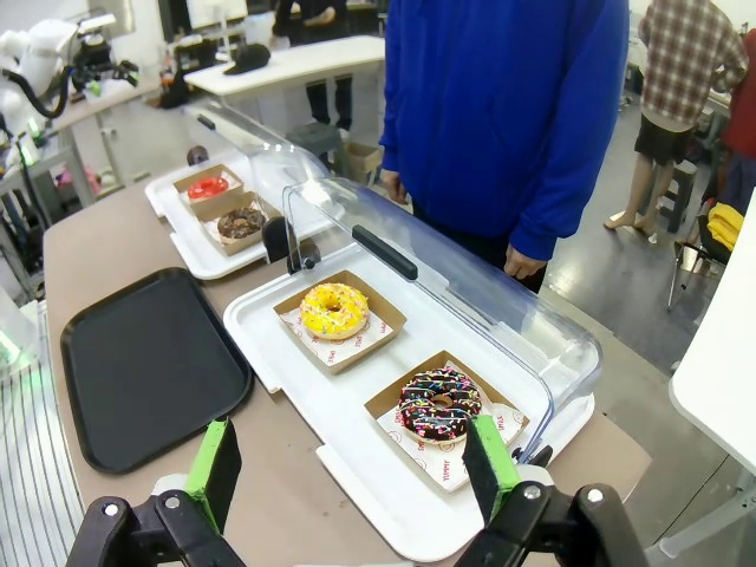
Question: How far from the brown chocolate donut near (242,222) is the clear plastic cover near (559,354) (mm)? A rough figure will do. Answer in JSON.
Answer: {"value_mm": 611}

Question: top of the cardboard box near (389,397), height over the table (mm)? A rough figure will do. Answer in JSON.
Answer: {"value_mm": 32}

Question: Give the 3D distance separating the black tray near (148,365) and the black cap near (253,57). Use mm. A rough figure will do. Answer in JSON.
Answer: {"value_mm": 1651}

